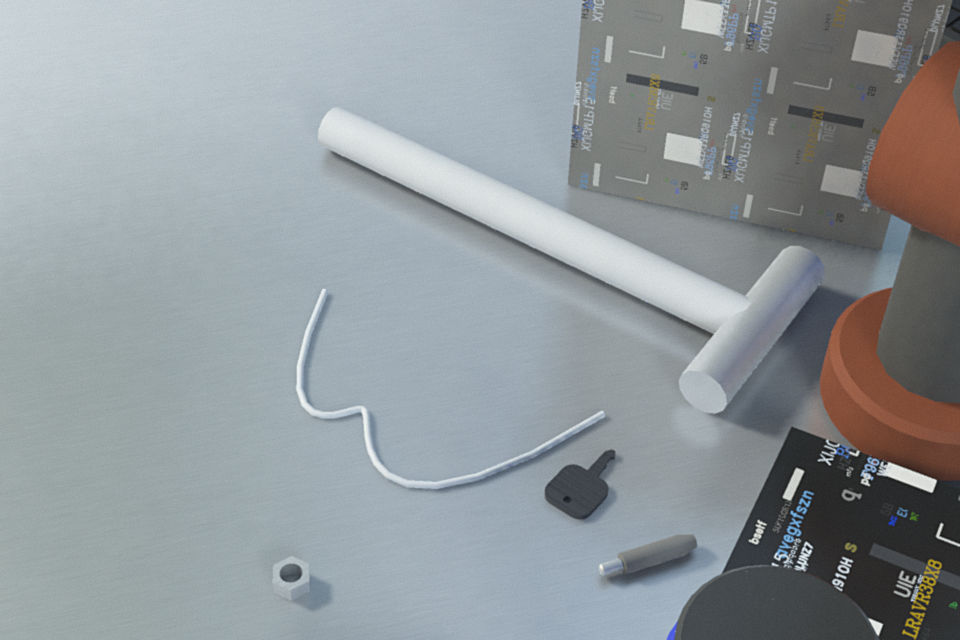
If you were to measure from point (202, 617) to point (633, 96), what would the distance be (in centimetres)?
35.7

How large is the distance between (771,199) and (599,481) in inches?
8.36

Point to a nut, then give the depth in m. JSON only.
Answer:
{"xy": [289, 569], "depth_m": 0.699}

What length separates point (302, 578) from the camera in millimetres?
690

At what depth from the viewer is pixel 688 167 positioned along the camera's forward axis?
85.6 cm

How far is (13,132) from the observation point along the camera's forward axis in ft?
3.00

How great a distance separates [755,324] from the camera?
0.78 meters

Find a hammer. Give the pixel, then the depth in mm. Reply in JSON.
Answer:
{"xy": [603, 256], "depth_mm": 819}

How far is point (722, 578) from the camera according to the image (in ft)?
1.75

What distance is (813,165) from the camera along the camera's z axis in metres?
0.83

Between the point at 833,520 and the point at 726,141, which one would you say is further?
the point at 726,141

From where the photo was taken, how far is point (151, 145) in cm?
90.9

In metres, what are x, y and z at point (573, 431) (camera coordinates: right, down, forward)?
(0.046, 0.055, 0.759)

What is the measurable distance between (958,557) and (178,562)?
1.147 feet

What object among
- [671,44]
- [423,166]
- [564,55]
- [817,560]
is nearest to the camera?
[817,560]

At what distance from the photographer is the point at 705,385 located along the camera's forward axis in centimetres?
76.1

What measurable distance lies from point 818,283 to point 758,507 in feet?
0.54

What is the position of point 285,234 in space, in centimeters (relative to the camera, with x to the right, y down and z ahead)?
(-10.8, -4.7, 85.8)

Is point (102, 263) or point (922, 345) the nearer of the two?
point (922, 345)
